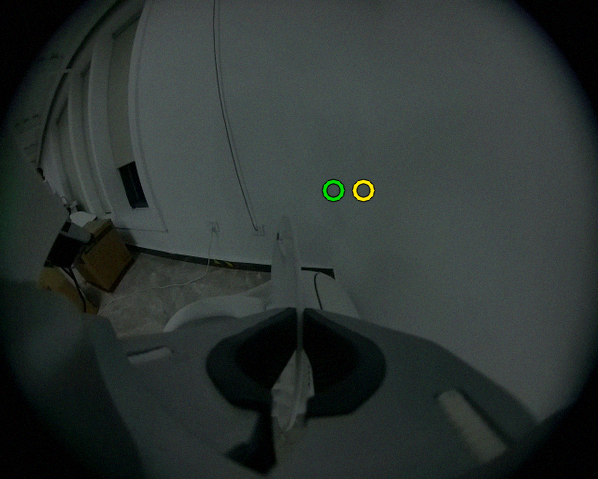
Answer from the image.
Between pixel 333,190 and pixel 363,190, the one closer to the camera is pixel 363,190.
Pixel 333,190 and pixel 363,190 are 7.1 inches apart.
